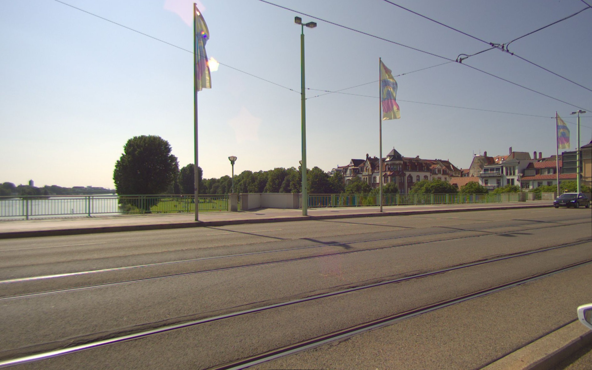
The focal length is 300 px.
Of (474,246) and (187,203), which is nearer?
(474,246)

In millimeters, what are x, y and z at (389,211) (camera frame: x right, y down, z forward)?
(6007, 1535, 20015)

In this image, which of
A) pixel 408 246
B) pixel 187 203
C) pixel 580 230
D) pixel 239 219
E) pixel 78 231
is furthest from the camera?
pixel 187 203

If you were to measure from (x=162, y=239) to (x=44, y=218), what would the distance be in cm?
845

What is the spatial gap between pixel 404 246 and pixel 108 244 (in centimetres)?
788

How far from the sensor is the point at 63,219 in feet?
44.2

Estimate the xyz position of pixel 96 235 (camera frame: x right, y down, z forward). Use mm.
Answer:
(-6885, 1582, 10387)

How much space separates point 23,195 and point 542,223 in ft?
76.0

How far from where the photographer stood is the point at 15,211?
14535 millimetres

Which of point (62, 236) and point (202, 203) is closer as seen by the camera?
point (62, 236)

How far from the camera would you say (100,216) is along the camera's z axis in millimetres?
14806

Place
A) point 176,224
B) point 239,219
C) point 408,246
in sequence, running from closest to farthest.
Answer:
point 408,246, point 176,224, point 239,219

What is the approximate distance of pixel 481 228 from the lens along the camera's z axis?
10.7m

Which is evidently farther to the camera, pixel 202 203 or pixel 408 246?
pixel 202 203

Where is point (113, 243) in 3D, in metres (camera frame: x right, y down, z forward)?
(-5.21, 1.51, 8.55)

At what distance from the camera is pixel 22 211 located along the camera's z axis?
14800 mm

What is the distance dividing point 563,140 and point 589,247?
3545 cm

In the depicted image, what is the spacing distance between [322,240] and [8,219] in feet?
47.3

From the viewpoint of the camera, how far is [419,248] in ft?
23.5

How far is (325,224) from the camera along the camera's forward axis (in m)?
12.9

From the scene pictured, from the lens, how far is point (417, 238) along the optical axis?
8425 mm

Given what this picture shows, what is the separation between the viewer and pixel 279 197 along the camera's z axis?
22430 mm

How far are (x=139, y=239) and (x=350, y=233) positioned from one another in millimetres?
6503
